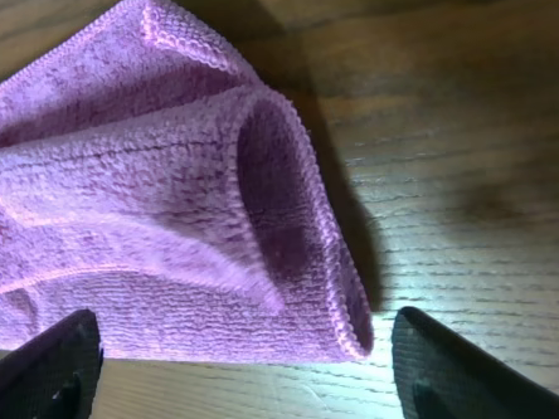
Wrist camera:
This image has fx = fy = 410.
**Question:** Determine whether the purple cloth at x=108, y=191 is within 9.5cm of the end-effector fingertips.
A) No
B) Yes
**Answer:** B

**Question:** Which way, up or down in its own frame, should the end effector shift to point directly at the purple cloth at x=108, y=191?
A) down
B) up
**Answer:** B

